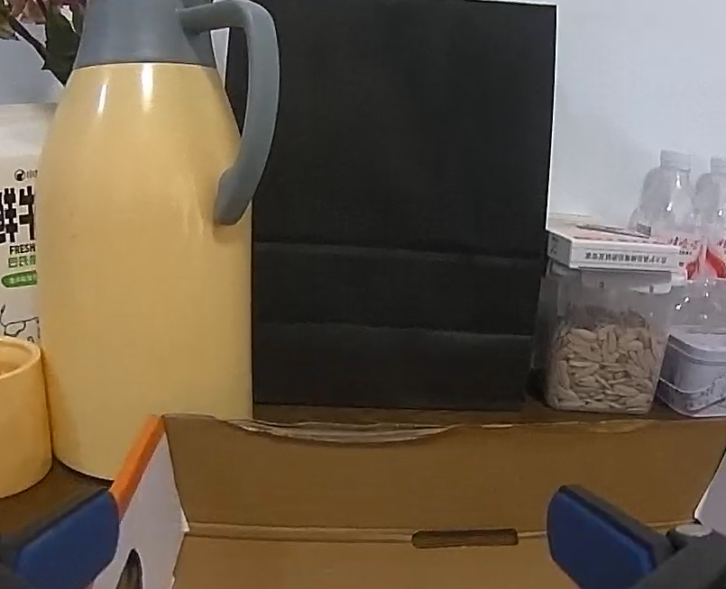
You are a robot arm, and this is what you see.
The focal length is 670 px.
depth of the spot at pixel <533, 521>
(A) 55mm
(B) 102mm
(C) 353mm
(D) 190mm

(C)

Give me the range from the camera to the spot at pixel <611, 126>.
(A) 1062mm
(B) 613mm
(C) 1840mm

(B)

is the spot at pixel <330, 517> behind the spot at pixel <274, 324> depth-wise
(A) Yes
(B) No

(B)

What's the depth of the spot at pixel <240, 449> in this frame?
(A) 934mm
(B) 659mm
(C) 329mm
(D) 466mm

(C)

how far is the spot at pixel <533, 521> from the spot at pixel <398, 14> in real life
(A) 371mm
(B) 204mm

(A)

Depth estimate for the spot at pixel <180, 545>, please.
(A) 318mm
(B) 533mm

(A)

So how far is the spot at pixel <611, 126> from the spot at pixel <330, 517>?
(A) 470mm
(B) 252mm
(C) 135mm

(A)

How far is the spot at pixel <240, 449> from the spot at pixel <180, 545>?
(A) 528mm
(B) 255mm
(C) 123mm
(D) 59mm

(D)

